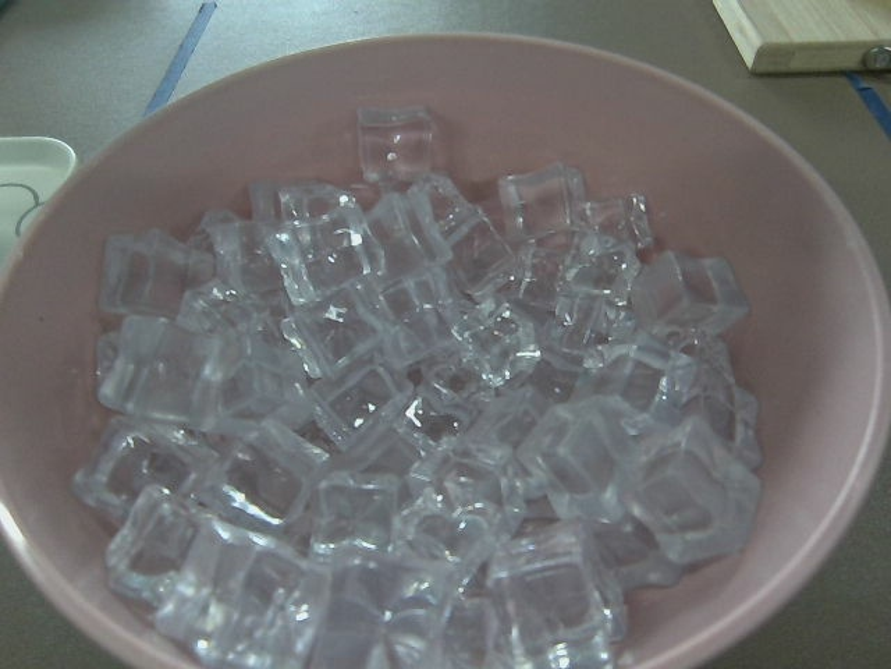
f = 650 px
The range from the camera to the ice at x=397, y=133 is 9 in.
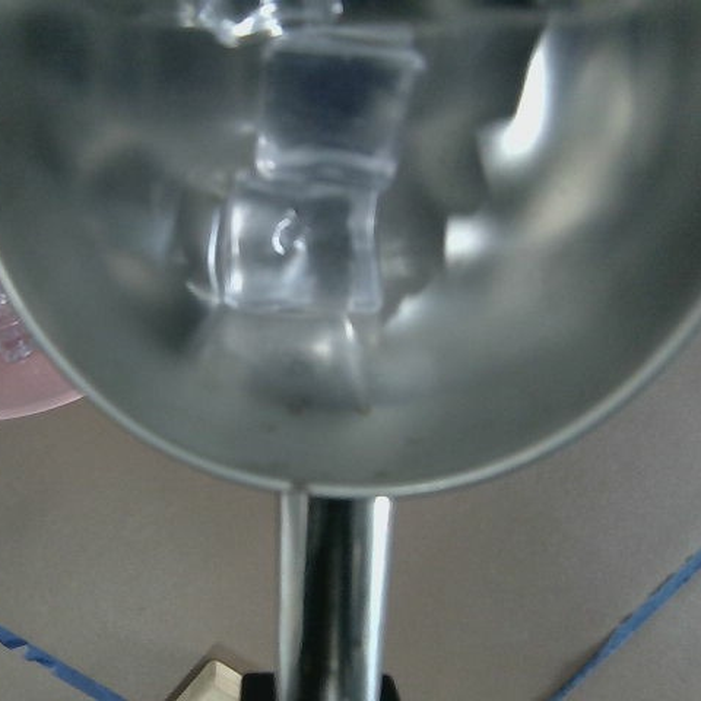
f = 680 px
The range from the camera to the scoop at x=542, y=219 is 5 in.
